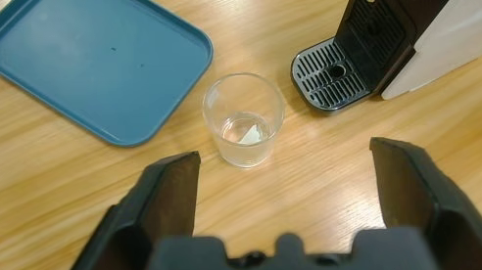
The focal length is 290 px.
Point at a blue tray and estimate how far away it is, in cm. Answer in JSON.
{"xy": [108, 58], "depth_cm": 34.0}
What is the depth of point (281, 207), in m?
0.323
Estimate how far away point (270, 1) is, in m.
0.385
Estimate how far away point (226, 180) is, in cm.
32.4
